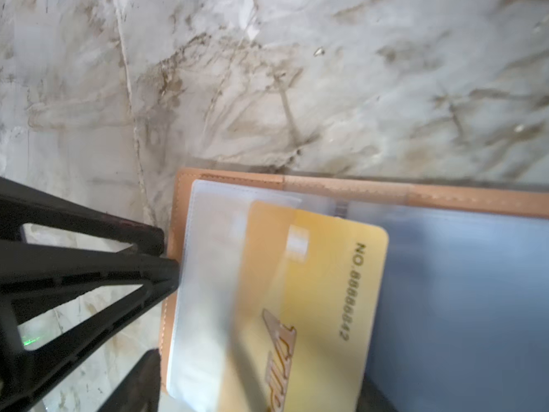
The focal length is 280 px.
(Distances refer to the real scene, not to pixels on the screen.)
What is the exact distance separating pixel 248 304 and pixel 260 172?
0.171ft

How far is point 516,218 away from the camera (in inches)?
3.22

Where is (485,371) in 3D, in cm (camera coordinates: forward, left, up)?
(8.2, -5.7, -4.2)

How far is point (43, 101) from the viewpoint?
0.751ft

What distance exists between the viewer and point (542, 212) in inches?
3.17

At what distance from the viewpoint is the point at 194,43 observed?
0.15 meters

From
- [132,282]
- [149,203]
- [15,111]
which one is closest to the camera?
[132,282]

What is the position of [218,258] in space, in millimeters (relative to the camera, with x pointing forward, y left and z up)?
(111, 23, -20)

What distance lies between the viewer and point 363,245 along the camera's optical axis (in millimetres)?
78

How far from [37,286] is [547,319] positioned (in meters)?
0.14

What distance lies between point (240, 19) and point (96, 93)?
125 millimetres

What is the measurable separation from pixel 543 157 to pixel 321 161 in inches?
2.39

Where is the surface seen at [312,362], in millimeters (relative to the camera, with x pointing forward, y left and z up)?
(84, -11, -43)

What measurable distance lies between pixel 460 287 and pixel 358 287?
0.102 feet

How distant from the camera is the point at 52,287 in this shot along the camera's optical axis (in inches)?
3.23

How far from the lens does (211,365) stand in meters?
0.11

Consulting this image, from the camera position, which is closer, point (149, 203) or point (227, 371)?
point (227, 371)

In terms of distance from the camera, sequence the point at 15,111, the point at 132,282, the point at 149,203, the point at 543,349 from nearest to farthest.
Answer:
the point at 543,349 → the point at 132,282 → the point at 149,203 → the point at 15,111

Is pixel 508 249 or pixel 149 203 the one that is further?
pixel 149 203

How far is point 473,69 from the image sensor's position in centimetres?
9.1

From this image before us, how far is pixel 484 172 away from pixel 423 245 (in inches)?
1.02

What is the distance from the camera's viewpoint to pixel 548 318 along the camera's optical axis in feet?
0.25

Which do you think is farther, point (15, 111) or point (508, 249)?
point (15, 111)
